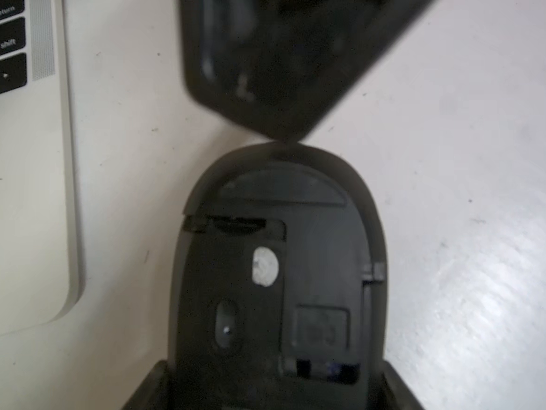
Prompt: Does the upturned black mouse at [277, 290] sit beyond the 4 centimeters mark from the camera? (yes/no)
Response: yes

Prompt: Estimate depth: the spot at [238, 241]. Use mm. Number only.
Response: 79

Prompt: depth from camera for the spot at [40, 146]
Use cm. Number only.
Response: 13.0

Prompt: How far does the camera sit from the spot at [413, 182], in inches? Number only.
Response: 4.3

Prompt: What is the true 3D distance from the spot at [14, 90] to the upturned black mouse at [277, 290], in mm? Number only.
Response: 146

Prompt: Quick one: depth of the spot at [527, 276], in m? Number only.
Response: 0.099

